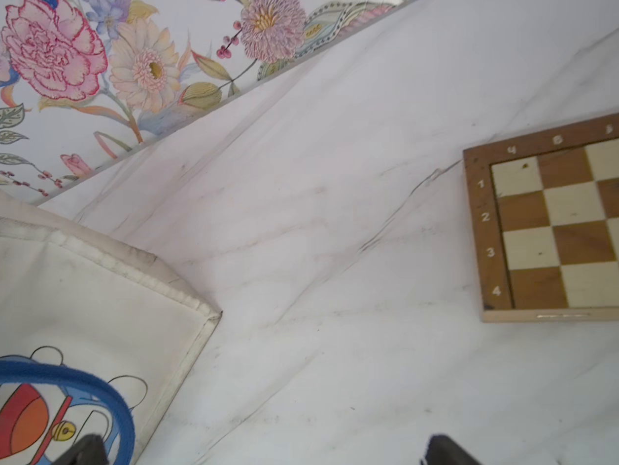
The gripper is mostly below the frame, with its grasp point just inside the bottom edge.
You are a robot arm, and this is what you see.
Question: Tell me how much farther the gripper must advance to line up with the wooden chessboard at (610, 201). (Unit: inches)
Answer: about 5.4 inches

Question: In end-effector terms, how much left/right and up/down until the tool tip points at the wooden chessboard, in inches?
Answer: 8.3 inches to the right, then 1.2 inches up

